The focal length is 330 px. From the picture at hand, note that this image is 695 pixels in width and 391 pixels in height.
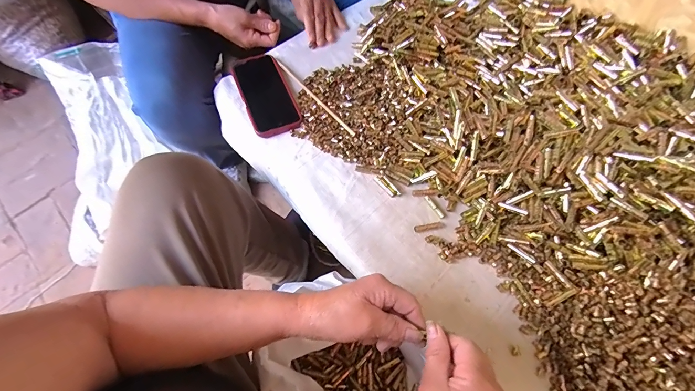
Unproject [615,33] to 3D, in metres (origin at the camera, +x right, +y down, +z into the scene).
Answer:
(0.409, -0.247, 0.508)

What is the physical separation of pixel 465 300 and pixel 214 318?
310 millimetres

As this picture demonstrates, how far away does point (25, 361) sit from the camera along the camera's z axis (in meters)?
0.225

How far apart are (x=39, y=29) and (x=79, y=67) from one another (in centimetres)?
27.8

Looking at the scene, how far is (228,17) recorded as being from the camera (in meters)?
0.577

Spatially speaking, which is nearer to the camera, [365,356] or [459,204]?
[459,204]

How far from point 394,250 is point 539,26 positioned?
0.455 metres

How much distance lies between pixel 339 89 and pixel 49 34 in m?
0.886

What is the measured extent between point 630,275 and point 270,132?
0.514 meters

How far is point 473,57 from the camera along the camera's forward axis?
575mm

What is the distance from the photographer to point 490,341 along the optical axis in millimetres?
423

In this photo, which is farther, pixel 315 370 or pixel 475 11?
pixel 475 11

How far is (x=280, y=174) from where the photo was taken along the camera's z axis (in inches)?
20.54

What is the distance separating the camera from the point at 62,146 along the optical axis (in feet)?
3.045

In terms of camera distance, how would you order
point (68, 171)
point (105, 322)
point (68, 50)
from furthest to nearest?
point (68, 171)
point (68, 50)
point (105, 322)

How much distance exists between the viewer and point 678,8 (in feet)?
1.513

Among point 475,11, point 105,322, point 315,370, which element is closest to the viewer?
point 105,322

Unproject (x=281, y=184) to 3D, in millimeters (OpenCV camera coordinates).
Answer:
(-104, -18, 524)

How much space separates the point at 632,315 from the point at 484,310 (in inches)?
6.25

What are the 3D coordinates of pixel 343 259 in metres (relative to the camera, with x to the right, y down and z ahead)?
(-0.006, 0.091, 0.477)

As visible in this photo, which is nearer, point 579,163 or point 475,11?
point 579,163

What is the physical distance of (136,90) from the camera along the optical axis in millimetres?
523

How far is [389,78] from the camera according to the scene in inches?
22.40
